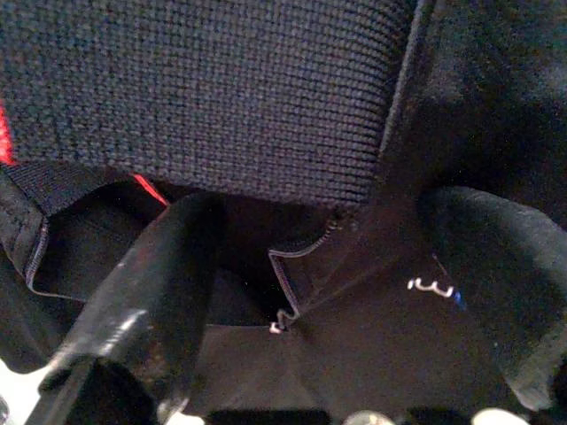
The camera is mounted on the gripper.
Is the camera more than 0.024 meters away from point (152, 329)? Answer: Yes
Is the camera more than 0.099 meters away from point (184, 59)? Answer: No
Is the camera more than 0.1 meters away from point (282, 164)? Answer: No
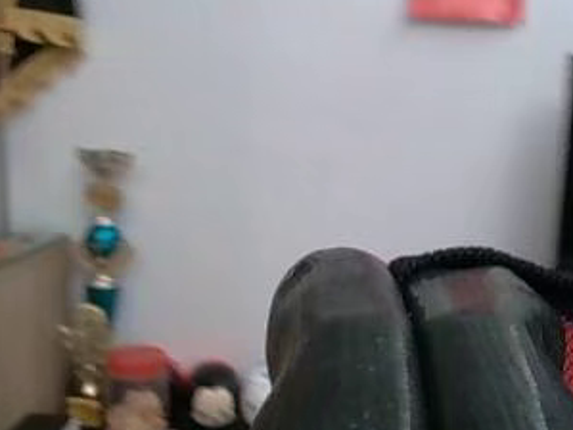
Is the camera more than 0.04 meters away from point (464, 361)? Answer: Yes
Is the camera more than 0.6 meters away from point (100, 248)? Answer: Yes
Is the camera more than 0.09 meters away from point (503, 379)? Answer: No
